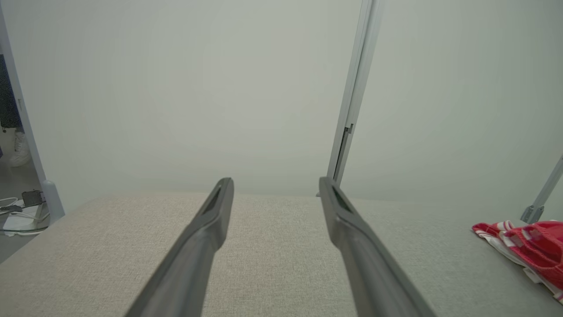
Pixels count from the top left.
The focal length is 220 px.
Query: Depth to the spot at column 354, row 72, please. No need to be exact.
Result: Somewhere near 68 centimetres.
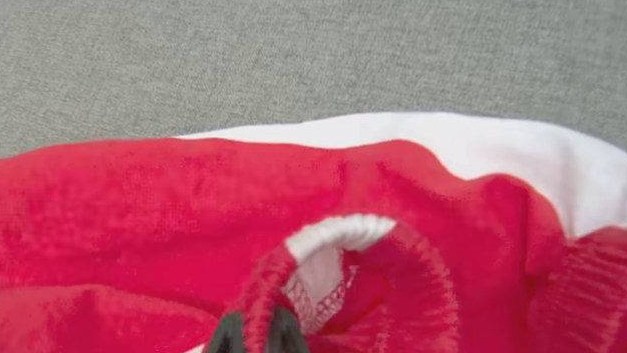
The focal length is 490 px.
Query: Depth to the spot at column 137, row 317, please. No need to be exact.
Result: Somewhere near 13 centimetres.
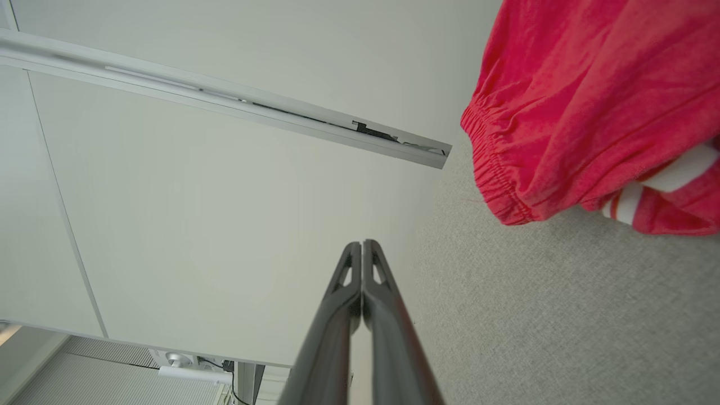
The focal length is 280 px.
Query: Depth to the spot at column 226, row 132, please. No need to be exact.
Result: Somewhere near 67 centimetres.
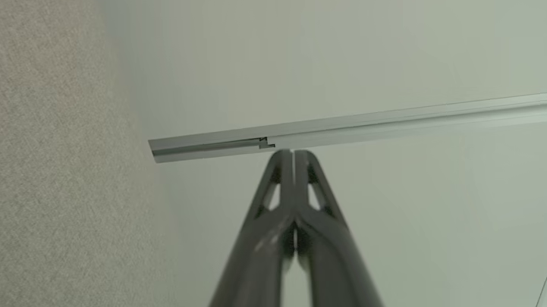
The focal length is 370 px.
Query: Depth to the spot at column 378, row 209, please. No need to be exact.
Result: Somewhere near 92 centimetres.
